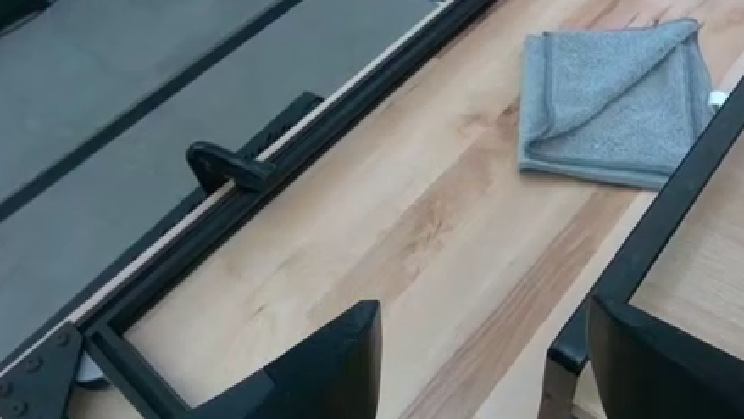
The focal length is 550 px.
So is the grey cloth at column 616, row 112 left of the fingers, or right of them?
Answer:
right
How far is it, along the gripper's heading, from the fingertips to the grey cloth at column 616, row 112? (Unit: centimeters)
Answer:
34.6
